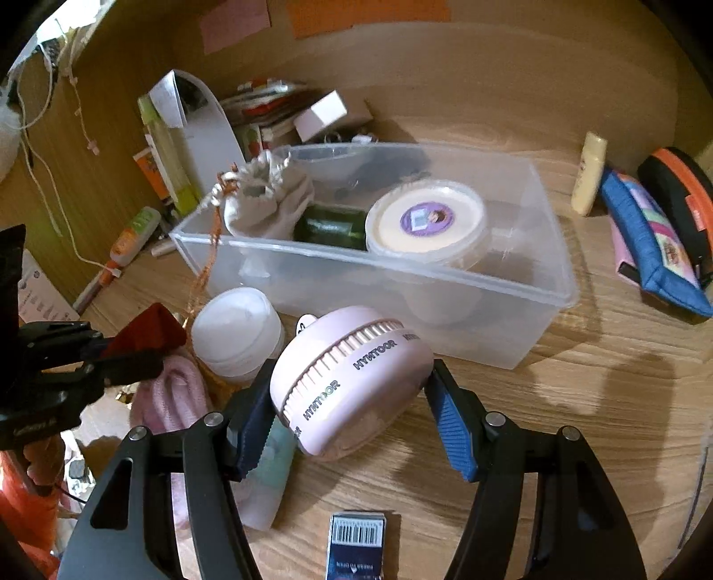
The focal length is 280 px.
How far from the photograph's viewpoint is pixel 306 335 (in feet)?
0.290

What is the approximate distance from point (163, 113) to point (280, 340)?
0.339 m

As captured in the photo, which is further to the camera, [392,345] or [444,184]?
[444,184]

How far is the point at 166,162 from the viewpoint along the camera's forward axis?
290 mm

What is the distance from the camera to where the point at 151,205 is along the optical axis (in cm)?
36.4

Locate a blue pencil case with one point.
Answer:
(655,241)

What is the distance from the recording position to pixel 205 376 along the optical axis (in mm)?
163

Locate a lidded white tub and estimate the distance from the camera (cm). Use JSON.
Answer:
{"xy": [426, 219], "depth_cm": 13.7}

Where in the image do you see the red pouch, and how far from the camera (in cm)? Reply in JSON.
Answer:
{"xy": [149, 330], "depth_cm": 13.1}

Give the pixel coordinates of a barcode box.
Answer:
(357, 540)

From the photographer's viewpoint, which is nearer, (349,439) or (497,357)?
(349,439)

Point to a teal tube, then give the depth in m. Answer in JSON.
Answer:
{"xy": [272, 469], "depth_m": 0.119}

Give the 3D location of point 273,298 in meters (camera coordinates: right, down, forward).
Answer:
(-0.057, 0.001, 0.194)

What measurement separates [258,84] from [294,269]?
1.138 ft

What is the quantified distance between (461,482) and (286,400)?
104 millimetres

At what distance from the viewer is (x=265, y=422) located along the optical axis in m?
0.086

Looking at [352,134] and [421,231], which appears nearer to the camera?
[421,231]

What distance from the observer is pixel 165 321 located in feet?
0.456

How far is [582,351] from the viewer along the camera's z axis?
5.54 inches

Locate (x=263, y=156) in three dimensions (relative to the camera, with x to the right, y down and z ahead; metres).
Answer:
(-0.073, -0.114, 0.196)

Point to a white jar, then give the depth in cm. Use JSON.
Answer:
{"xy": [236, 326], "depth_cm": 16.8}

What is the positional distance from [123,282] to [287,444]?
350 mm

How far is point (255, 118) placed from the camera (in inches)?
9.99
